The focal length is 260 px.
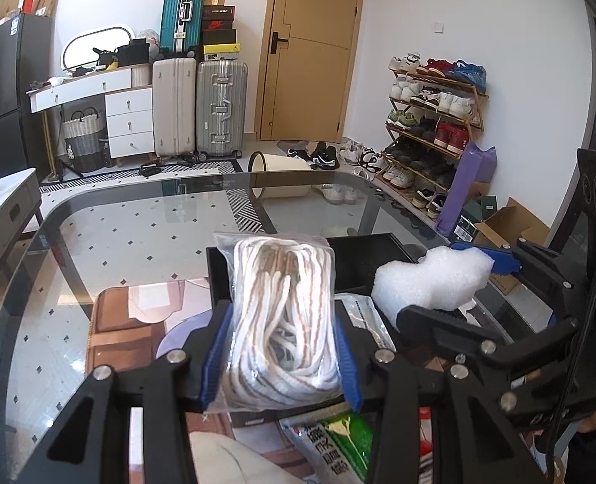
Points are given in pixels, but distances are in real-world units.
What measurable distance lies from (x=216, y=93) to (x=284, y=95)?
842 millimetres

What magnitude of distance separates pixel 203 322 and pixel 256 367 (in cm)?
15.1

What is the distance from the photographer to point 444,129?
1257 millimetres

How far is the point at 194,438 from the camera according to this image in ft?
0.432

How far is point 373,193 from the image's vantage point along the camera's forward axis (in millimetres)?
557

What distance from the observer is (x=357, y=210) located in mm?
496

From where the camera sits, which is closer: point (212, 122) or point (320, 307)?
point (320, 307)

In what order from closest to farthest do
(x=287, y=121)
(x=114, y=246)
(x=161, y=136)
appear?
(x=114, y=246) < (x=161, y=136) < (x=287, y=121)

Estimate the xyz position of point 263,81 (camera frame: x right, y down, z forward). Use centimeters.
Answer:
(-28.8, -141.0, 194.7)

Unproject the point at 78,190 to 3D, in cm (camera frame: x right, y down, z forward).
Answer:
(-140.3, -33.6, 119.3)

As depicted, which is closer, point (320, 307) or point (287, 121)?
point (320, 307)

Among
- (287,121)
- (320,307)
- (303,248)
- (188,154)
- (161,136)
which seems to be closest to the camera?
(320,307)

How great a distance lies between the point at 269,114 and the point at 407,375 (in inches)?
96.23

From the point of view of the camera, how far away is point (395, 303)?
12.7 centimetres

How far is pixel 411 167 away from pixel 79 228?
1.743 metres

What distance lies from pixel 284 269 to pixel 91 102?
2.072 m

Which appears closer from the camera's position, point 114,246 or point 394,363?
point 394,363

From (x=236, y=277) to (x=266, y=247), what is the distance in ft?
0.080

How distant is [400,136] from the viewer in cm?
175.7

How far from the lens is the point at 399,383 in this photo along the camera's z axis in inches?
2.57

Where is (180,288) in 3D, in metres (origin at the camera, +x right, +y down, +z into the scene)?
(-0.120, 0.049, 0.243)

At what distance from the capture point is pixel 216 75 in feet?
4.517

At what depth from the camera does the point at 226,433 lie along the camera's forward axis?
141mm
